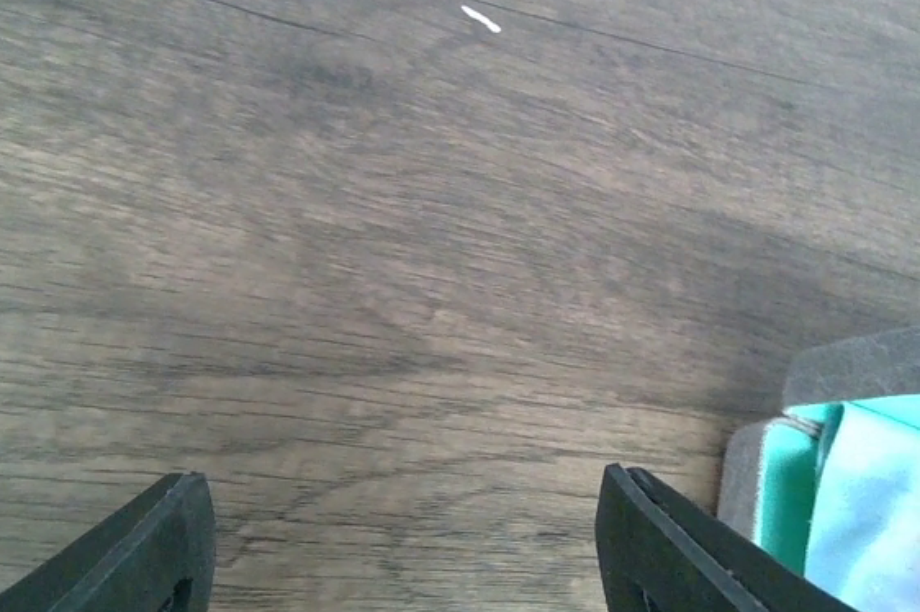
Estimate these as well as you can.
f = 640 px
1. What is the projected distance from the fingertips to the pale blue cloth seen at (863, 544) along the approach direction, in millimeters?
35mm
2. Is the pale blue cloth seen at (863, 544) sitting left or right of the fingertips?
Right
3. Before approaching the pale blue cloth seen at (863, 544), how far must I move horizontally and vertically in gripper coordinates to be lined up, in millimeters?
106mm right, 47mm down
